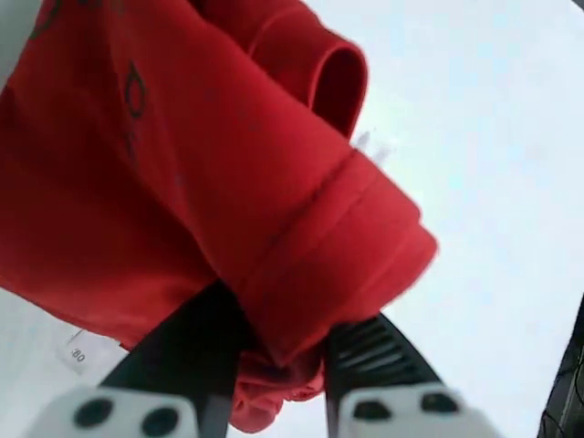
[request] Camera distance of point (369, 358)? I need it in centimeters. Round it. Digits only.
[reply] 9
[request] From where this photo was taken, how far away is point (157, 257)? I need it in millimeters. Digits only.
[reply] 129
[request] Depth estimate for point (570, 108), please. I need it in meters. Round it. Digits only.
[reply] 0.34
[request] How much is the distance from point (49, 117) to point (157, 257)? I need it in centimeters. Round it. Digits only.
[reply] 5
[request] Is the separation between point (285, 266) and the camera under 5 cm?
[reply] no
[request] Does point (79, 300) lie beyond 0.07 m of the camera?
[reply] yes
